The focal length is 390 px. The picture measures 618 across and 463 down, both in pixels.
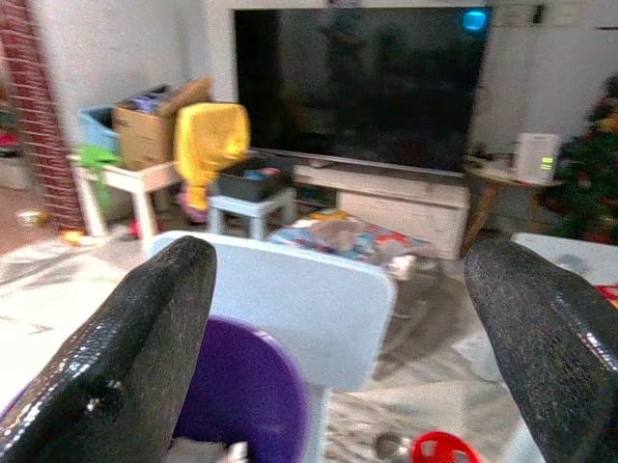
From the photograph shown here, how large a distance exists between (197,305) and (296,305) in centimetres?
45.8

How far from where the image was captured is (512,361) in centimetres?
8.1

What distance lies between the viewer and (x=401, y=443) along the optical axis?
924 mm

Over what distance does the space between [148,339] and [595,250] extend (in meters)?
1.066

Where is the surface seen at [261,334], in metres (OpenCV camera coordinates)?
(-0.053, 0.122, 0.438)

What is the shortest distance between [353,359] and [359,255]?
0.927 metres

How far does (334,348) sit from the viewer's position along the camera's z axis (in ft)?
1.753

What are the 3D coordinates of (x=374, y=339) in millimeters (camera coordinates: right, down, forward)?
(86, 150, 515)

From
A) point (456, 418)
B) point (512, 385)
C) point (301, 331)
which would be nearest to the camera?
point (512, 385)

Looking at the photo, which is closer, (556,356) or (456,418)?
(556,356)

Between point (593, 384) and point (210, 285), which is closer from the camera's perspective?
point (593, 384)

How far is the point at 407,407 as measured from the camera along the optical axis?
40.56 inches

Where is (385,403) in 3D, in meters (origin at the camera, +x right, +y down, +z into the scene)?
(0.206, 0.476, 1.041)

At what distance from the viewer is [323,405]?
58.7cm

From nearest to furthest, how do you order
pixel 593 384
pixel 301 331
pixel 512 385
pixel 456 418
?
pixel 593 384 < pixel 512 385 < pixel 301 331 < pixel 456 418

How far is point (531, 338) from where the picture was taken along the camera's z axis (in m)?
0.074

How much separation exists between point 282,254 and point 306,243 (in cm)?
72.9

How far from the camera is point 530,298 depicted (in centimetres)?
7.5

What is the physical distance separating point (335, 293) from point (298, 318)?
6.7cm

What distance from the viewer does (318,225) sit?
1.369m

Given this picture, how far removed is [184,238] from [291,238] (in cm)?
110.7

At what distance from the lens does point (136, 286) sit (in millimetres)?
70
